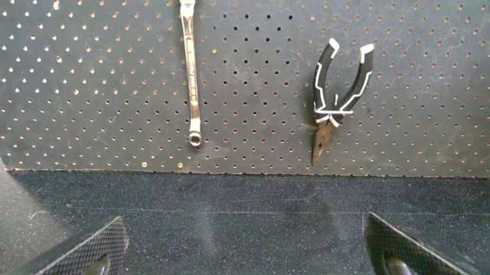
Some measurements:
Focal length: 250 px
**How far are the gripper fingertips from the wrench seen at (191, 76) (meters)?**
0.249 meters

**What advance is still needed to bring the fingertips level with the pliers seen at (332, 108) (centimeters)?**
24.2 centimeters

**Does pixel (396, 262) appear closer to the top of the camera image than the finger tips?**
no

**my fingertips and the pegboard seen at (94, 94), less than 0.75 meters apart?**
yes

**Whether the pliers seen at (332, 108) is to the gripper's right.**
yes

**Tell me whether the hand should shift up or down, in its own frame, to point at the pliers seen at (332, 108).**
down

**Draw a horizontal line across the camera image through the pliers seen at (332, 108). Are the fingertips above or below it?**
below

